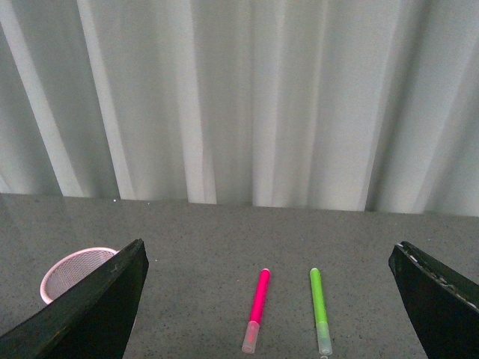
At which pixel can you see a green marker, and how far away, in centimeters? [319, 309], 40.1cm
Where in the image do you see the pink pen, and how far from the camera (in centimeters)? [257, 307], 40.4cm
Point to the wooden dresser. I can't tell, because I don't see any wooden dresser.
